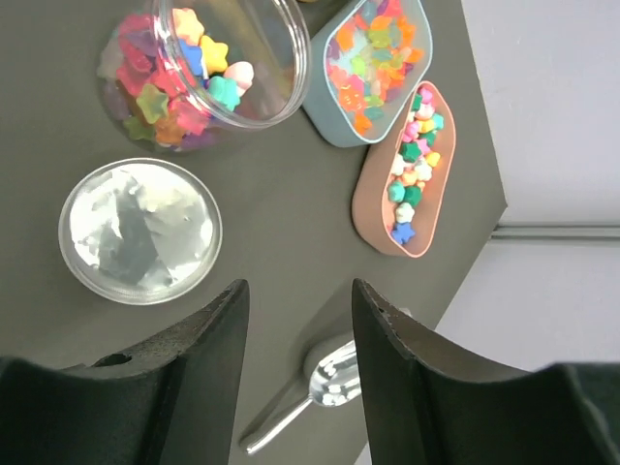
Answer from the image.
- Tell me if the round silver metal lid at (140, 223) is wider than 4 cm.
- Yes
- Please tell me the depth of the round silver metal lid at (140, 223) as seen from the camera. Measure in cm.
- I'd estimate 23.9 cm.
